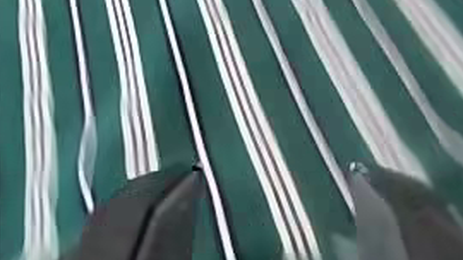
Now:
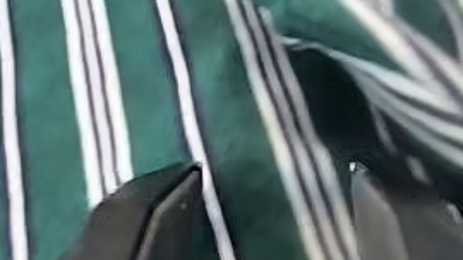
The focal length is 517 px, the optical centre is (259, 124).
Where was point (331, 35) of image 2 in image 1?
moved
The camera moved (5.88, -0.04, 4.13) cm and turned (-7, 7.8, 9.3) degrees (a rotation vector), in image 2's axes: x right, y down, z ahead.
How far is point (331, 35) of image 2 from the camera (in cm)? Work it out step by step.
In image 1: it moved, so can't triangulate
Depth ≈ 10.0 cm
